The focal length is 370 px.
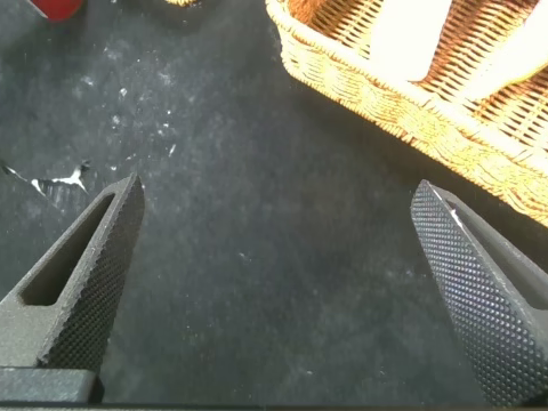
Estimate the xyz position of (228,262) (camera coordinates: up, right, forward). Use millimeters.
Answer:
(-44, -35, 284)

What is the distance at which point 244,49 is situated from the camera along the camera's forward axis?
326 millimetres

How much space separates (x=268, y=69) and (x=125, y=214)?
244 mm

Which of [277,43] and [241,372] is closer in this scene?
[241,372]

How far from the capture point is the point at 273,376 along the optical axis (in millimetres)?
259

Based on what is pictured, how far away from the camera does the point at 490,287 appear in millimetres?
89

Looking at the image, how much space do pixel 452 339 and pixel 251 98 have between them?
23.2 cm

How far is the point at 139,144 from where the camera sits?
0.323 metres

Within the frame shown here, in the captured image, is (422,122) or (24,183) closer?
(422,122)

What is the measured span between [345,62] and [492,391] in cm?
19.7

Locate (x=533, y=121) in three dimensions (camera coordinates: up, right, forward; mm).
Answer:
(56, 174, 260)

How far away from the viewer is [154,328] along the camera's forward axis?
28.3 centimetres

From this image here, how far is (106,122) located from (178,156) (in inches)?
3.36

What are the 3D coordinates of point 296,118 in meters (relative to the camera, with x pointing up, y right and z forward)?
(0.070, 0.017, 0.301)

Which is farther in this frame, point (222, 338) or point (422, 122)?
point (222, 338)

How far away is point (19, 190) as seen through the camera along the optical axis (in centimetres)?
33.7

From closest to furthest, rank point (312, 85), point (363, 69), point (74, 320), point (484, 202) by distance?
point (74, 320) → point (363, 69) → point (484, 202) → point (312, 85)

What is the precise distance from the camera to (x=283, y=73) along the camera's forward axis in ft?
1.026

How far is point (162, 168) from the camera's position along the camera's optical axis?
0.314 m

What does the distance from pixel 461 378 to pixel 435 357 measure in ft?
0.060

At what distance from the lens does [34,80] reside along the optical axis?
36.5 centimetres

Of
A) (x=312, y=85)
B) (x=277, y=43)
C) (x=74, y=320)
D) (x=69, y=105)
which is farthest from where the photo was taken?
(x=69, y=105)

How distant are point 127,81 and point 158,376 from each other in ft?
0.855
